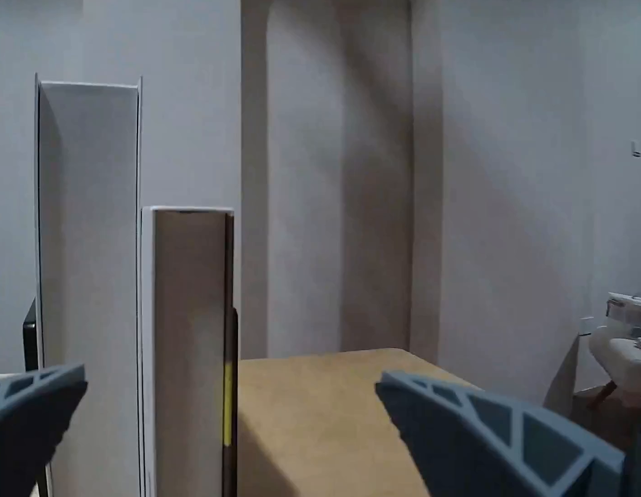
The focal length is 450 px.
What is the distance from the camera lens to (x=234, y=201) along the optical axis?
139.2 cm

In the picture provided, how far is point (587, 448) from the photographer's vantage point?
73 millimetres

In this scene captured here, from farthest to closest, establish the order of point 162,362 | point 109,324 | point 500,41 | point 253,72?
point 500,41 → point 253,72 → point 109,324 → point 162,362

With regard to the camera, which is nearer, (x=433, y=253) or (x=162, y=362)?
(x=162, y=362)

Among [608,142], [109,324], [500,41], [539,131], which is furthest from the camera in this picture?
[608,142]

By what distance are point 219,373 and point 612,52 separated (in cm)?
312.3

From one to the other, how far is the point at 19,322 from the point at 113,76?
859 millimetres

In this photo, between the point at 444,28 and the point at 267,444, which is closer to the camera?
the point at 267,444

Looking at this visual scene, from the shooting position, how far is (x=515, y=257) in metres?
1.926

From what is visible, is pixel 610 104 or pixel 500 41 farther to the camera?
pixel 610 104

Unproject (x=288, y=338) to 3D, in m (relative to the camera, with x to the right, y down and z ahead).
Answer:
(-0.110, 0.352, 1.725)

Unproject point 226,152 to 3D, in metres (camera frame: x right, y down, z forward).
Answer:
(-0.285, -0.305, 1.371)

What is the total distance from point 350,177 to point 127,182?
1.628 meters

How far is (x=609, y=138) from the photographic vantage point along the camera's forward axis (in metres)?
2.480

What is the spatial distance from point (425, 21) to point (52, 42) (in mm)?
1406

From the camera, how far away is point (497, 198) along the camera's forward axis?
186.1 cm

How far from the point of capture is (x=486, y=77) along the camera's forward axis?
180.7 centimetres

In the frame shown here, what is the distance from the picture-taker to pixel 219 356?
0.173 meters

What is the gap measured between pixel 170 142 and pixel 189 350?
1254mm

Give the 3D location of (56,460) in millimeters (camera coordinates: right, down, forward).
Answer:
(-126, 105, 188)

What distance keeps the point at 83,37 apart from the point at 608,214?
2.666m

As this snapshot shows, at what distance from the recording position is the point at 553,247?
203.4 cm

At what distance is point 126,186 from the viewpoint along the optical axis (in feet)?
0.637
